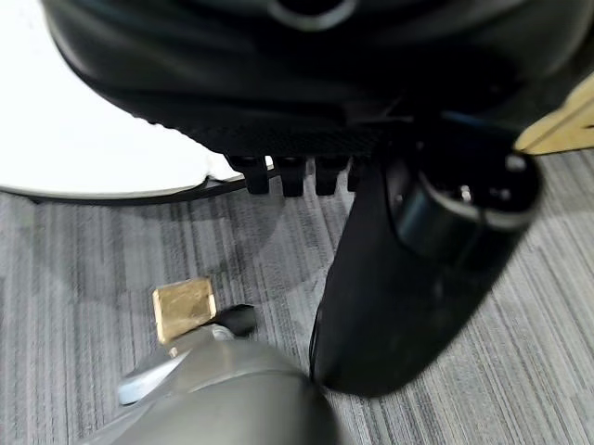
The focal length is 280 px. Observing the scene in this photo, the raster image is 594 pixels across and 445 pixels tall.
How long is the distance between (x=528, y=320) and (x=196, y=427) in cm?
87.2

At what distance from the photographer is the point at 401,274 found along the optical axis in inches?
1.93

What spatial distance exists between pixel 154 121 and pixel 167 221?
689 millimetres

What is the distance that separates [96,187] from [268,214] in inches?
17.07

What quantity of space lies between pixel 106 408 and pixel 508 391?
0.86 m

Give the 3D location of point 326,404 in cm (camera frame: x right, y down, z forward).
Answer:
(0.7, 8.4, 13.7)

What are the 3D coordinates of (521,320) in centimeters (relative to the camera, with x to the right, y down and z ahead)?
(53.5, 22.3, 71.7)

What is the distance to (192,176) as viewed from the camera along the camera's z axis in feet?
1.08

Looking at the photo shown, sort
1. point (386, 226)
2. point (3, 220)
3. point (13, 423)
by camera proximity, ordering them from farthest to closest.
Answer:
1. point (3, 220)
2. point (13, 423)
3. point (386, 226)

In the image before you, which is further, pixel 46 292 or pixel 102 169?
pixel 46 292

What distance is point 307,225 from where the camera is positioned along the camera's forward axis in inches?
28.68

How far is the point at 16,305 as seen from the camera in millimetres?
570

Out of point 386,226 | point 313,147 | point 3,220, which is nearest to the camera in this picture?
point 386,226

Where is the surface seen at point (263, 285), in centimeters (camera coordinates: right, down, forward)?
(-11.2, 12.2, 65.8)

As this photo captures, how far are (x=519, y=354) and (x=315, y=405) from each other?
78.1 cm

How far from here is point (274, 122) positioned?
0.06 metres

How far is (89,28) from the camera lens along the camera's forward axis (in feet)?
0.14

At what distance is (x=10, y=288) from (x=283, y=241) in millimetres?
581

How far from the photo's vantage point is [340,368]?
0.07 m

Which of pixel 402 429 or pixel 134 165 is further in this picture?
pixel 402 429

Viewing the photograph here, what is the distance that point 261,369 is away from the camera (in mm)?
144

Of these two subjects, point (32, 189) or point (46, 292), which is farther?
point (46, 292)

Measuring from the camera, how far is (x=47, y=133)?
0.33 m
